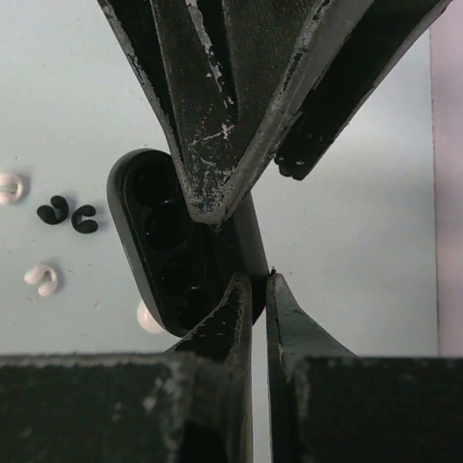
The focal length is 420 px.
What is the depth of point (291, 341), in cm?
8.4
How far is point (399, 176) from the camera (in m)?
0.580
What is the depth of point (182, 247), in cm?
14.1
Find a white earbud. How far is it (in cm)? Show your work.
Pixel: (40, 269)
Endpoints: (32, 268), (55, 291)
Apparent size = √((55 - 32)² + (291 - 268)²) = 33 px
Physical size ≈ 2.7 cm
Distance = focal length · physical size / apparent size = 420 · 2.7 / 33 = 34.4 cm
